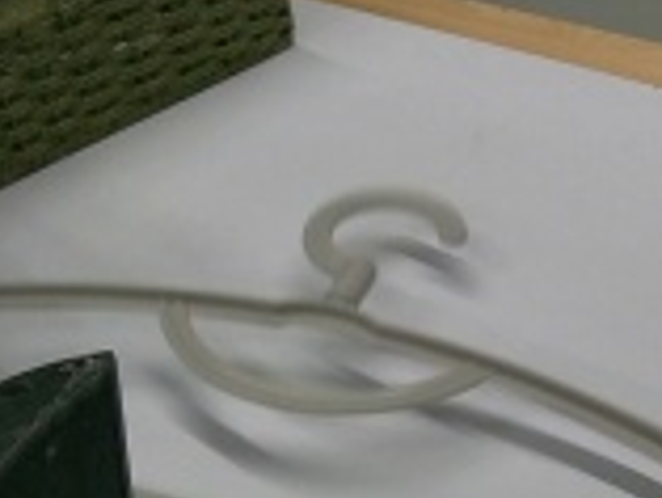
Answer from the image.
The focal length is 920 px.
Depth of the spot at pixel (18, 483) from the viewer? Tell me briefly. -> Somewhere near 7.6cm.
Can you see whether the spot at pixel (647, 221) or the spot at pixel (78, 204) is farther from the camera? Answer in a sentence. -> The spot at pixel (78, 204) is further.
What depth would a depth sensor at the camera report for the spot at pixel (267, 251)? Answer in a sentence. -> I'd estimate 41.0cm.
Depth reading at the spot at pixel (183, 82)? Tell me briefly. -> 54.5cm from the camera.
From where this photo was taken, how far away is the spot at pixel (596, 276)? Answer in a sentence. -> The spot at pixel (596, 276) sits about 36.1cm away.
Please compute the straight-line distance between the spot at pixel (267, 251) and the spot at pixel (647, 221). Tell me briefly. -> Straight line: 16.6cm.
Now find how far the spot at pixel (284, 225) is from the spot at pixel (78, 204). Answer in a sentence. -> My estimate is 10.9cm.
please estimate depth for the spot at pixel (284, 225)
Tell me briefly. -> About 42.5cm from the camera.
